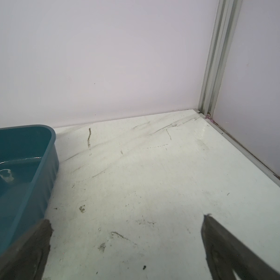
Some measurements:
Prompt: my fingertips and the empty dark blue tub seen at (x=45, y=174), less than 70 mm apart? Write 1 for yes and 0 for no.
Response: 0

